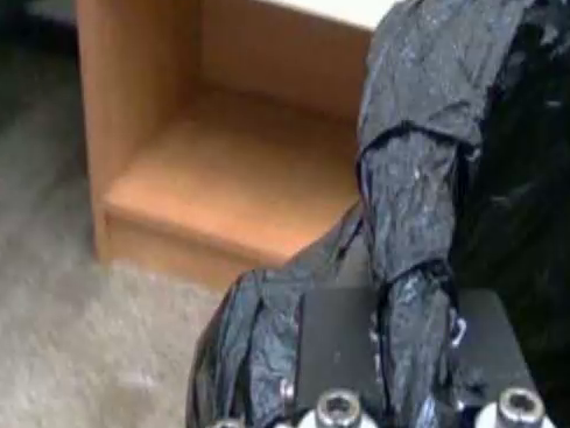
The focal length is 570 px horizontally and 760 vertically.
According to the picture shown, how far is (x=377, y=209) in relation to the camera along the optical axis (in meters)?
0.11

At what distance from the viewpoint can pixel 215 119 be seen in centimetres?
82.6

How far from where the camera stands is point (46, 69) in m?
1.03

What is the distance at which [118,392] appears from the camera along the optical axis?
0.58 m

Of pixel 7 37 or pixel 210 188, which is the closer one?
pixel 210 188

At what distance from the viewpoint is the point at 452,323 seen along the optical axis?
0.10m

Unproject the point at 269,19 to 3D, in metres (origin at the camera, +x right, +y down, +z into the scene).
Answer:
(-0.019, -0.214, 0.863)

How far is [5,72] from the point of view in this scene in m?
1.00

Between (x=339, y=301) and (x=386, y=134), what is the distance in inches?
1.08

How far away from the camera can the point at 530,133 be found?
154mm

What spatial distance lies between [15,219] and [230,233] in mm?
290

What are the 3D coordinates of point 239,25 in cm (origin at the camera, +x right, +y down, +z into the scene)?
(-6.5, -21.1, 88.3)

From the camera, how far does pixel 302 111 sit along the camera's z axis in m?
0.87

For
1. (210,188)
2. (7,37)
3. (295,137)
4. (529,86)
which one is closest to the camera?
(529,86)

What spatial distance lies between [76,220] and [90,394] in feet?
0.77

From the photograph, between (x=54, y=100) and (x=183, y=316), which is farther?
(x=54, y=100)

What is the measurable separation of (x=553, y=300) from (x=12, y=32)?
3.586 feet

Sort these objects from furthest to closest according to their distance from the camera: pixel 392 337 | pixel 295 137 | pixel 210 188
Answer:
pixel 295 137
pixel 210 188
pixel 392 337

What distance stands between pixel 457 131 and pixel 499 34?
0.075 ft

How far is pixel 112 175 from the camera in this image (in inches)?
26.92

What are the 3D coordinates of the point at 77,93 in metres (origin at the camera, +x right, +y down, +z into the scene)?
(-0.336, -0.145, 0.978)

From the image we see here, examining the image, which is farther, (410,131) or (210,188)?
(210,188)
